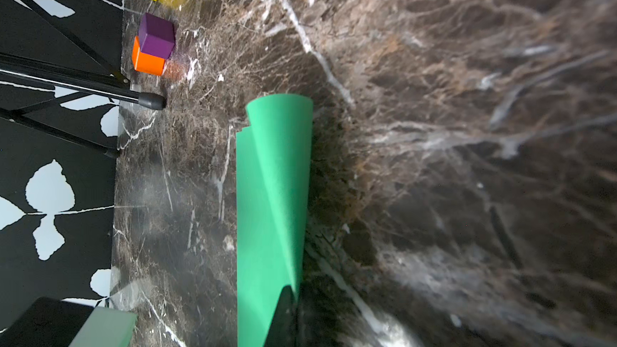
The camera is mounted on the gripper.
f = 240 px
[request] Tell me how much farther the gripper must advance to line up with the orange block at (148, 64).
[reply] 24 centimeters.
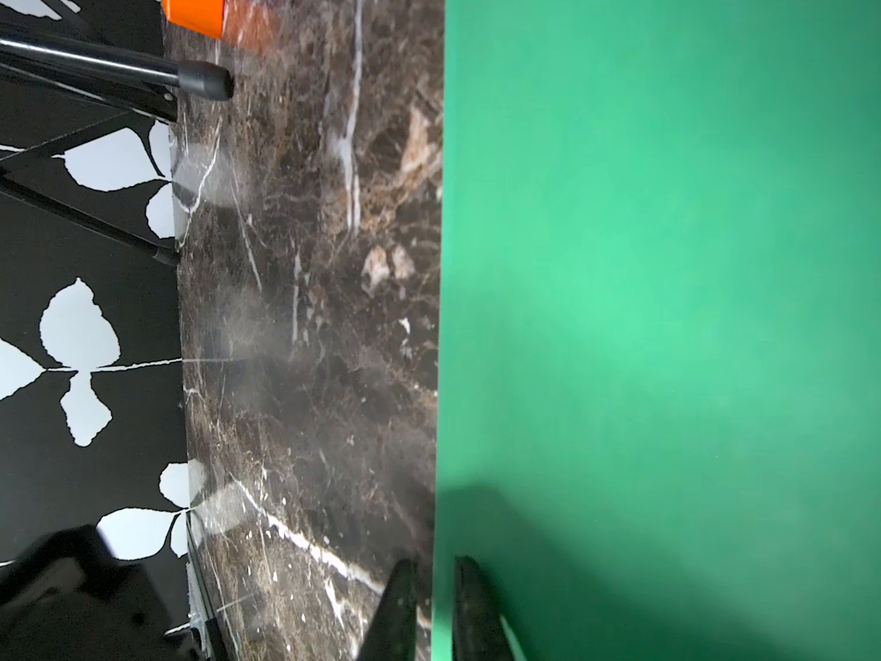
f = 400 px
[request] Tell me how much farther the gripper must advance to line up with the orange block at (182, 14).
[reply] 22 centimeters.
